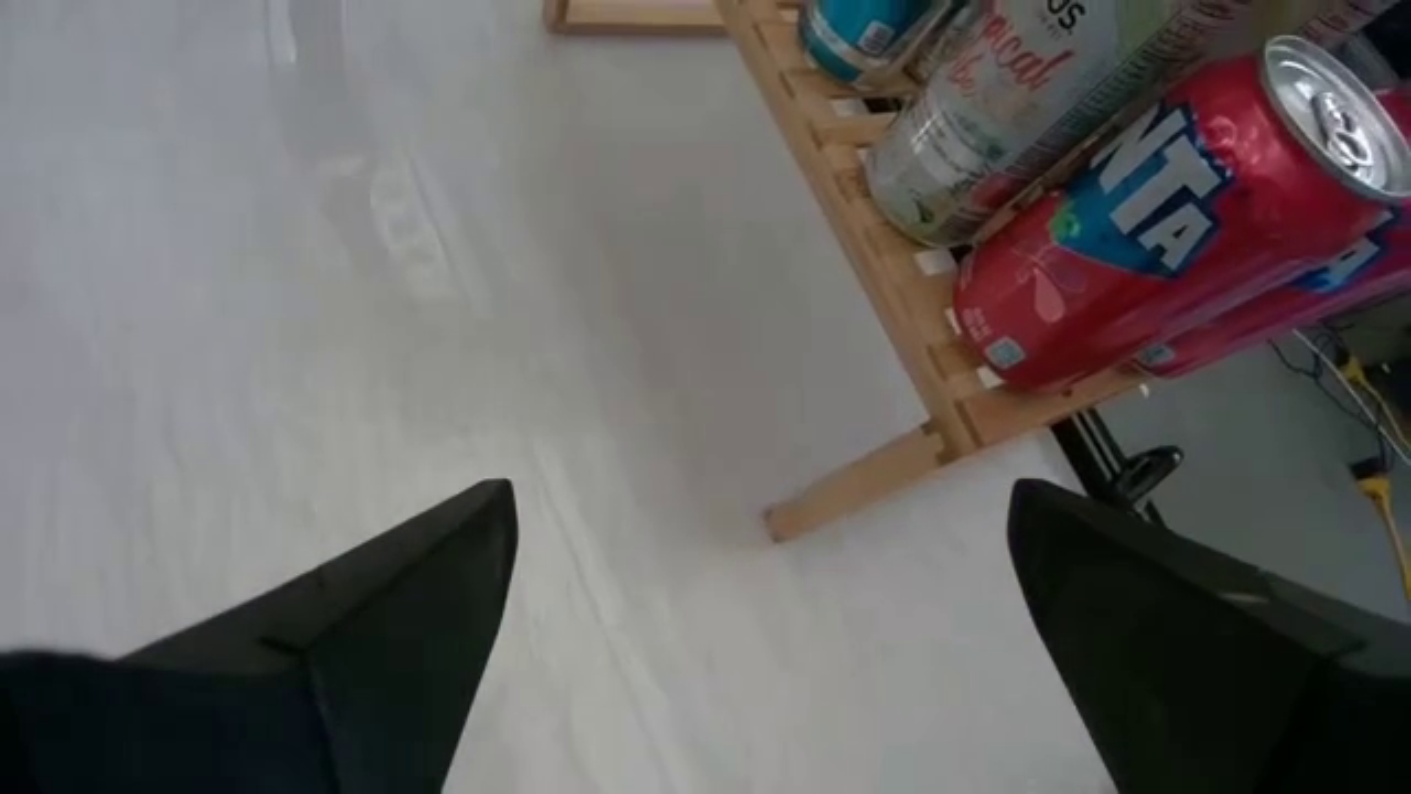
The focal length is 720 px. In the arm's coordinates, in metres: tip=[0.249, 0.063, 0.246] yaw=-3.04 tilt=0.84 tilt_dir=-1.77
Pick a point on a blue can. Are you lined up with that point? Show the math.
Blue can: at (854, 43)
Going straight down, the gripper lands at: (545, 660)
Gap right in the image ≈ 0.080 m
Gap up in the image ≈ 0.229 m
Image right, in the arm's axes = (cos(yaw), sin(yaw)) = (cos(-3.04), sin(-3.04)) = (-0.995, -0.101)
Image up, in the arm's axes = (-sin(yaw), cos(yaw)) = (0.101, -0.995)
Move = gap right * image right + gap up * image up = 0.080 * (-0.995, -0.101) + 0.229 * (0.101, -0.995) = (-0.056, -0.236) m
New position = tip + move = (0.249, 0.063) + (-0.056, -0.236) = (0.193, -0.173) m
Distance to move = sqrt((-0.056)^2 + (-0.236)^2) = 0.243 m
Lined up (within 0.02 m)? 0.243 >= 0.02, so no
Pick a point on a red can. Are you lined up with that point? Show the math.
Red can: at (1370, 272)
Going straight down, the gripper lands at: (545, 660)
Gap right in the image ≈ 0.226 m
Gap up in the image ≈ 0.109 m
Image right, in the arm's axes = (cos(yaw), sin(yaw)) = (cos(-3.04), sin(-3.04)) = (-0.995, -0.101)
Image up, in the arm's axes = (-sin(yaw), cos(yaw)) = (0.101, -0.995)
Move = gap right * image right + gap up * image up = 0.226 * (-0.995, -0.101) + 0.109 * (0.101, -0.995) = (-0.214, -0.131) m
New position = tip + move = (0.249, 0.063) + (-0.214, -0.131) = (0.035, -0.068) m
Distance to move = sqrt((-0.214)^2 + (-0.131)^2) = 0.251 m
Lined up (within 0.02 m)? 0.251 >= 0.02, so no
